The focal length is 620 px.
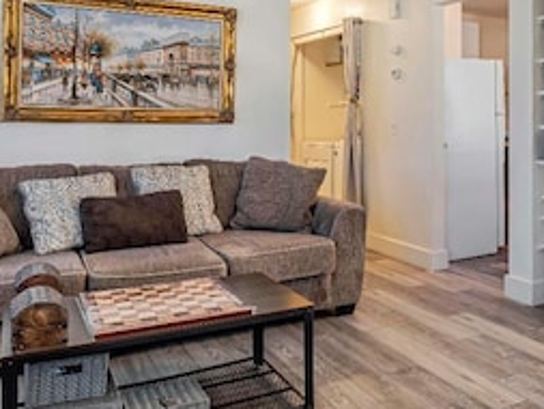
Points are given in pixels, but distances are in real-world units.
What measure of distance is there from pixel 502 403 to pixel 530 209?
64.2 inches

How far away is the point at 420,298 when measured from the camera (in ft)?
13.7

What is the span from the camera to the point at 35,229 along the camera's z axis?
367 cm

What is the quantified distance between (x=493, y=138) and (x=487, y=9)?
1.94 m

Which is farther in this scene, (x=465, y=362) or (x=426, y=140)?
(x=426, y=140)

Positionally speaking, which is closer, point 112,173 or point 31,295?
point 31,295

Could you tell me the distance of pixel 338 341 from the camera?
3.48 metres

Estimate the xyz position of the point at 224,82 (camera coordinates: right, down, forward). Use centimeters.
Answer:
(-32, -89, 452)

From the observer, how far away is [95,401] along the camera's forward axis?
2408 millimetres

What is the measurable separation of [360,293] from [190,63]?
1.96 m

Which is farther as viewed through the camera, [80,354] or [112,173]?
[112,173]

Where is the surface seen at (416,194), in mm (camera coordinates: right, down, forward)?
(1184, -84, 4998)

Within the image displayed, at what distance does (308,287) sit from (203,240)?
0.68m

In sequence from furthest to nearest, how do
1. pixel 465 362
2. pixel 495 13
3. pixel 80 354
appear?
pixel 495 13, pixel 465 362, pixel 80 354

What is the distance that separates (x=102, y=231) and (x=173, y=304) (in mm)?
1125

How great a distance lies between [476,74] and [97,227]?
10.2 feet

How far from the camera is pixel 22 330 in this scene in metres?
2.26

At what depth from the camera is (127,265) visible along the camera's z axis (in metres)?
3.35

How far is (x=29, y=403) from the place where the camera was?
7.85ft

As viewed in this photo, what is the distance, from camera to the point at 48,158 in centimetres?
421

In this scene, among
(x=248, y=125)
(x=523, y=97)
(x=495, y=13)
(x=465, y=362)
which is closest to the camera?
(x=465, y=362)

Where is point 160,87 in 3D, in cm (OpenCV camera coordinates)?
(-74, -82, 436)

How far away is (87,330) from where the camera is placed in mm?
2424
